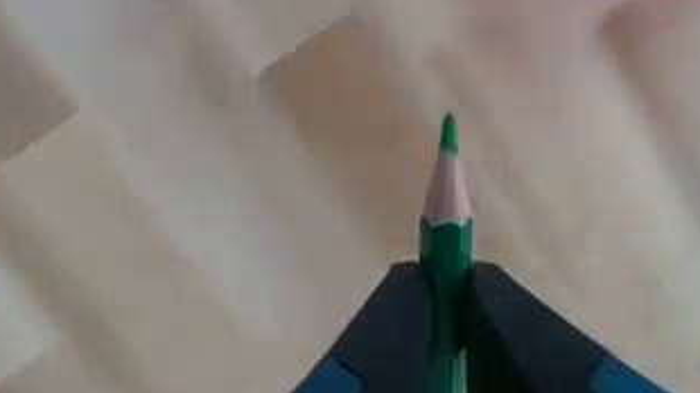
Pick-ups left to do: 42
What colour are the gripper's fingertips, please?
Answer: The gripper's fingertips are black.
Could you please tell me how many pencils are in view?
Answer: There is one pencil in view.
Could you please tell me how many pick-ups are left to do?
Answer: There are 42 pick-ups left to do.
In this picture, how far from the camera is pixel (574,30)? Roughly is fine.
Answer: 22 cm
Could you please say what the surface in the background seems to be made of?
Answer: Wood, or a wood-look material
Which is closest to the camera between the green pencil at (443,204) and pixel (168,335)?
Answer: The green pencil at (443,204)
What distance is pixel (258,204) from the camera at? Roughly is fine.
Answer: 21 cm
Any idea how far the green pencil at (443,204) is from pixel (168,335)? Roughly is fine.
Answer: 14 cm
